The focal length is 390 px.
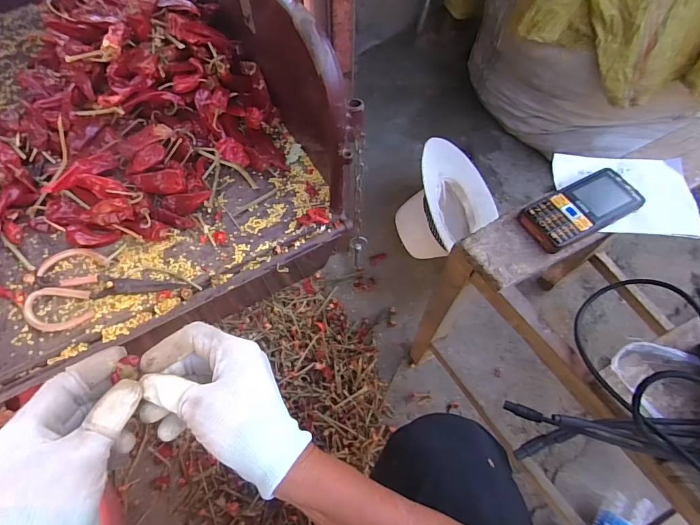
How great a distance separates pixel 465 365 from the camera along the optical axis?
82.0cm

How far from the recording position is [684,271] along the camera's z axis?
0.89 meters

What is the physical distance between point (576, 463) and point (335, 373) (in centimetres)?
44.5

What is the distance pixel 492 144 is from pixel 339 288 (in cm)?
58.1

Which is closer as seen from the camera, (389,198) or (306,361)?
(306,361)

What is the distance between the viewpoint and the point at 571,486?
2.322ft

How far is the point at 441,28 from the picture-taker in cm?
124.2

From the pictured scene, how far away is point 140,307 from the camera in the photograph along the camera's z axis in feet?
1.46

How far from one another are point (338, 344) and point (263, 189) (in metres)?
0.38

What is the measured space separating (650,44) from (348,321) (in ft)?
2.35

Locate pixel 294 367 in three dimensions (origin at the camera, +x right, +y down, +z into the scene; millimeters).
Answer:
(-104, 190, 709)

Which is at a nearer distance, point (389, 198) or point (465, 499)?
point (465, 499)

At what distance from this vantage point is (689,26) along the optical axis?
696 millimetres

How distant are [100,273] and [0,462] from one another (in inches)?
11.00

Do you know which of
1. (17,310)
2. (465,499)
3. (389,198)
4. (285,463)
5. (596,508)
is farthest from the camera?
(389,198)

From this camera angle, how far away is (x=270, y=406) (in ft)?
0.93

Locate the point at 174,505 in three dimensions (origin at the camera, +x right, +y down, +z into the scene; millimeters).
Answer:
(-310, 427, 664)

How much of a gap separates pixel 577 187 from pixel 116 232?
55.4 centimetres

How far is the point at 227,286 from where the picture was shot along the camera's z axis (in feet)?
1.55

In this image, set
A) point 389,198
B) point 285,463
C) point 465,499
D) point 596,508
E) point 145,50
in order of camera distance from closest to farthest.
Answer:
point 285,463 < point 465,499 < point 145,50 < point 596,508 < point 389,198

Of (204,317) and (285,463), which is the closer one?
(285,463)

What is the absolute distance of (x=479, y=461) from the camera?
13.40 inches

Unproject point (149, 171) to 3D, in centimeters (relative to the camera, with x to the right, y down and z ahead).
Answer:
(-27.4, -12.4, 51.2)
